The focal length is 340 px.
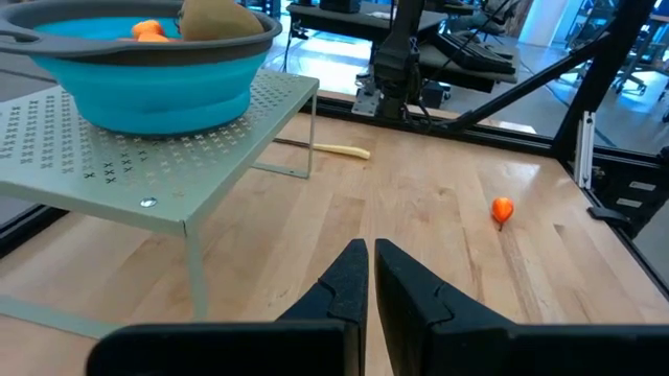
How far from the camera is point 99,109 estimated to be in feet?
0.777

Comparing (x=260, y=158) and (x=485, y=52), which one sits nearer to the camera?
(x=260, y=158)

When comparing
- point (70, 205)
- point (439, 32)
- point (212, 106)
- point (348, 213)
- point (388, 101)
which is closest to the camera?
point (70, 205)

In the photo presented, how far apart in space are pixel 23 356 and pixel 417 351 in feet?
1.129

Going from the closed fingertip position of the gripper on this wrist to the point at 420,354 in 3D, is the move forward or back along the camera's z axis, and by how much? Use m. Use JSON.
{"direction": "back", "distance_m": 0.046}

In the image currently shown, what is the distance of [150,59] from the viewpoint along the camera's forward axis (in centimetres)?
20.4

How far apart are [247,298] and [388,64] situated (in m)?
0.528

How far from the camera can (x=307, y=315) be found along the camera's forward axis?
6.1 cm

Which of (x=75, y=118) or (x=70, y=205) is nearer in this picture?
(x=70, y=205)

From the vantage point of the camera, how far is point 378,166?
0.589 meters

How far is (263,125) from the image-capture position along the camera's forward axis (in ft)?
1.026

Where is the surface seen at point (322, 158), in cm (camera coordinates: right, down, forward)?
(-2.6, -5.8, 59.1)

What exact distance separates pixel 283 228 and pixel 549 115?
3.074m

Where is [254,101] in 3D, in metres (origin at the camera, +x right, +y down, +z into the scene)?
(-0.088, -0.095, 0.357)

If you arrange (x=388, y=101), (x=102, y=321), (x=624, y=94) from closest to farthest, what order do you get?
1. (x=102, y=321)
2. (x=388, y=101)
3. (x=624, y=94)

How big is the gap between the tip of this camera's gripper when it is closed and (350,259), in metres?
0.023

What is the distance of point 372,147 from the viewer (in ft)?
2.117

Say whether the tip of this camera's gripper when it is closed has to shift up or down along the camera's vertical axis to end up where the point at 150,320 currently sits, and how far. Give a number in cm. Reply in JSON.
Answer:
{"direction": "down", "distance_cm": 9.7}

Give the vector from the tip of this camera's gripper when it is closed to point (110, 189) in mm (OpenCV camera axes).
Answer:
(-152, -20, 100)

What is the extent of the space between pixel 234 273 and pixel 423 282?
0.319 metres

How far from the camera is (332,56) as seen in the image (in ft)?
11.140

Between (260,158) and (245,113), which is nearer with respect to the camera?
(245,113)

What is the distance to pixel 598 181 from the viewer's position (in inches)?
27.99

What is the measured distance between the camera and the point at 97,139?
0.259 meters

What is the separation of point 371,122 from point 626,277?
50.0 centimetres

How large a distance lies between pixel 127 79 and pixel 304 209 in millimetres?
285

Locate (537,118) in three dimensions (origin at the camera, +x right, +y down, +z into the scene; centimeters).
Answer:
(159.7, -58.1, 267.4)
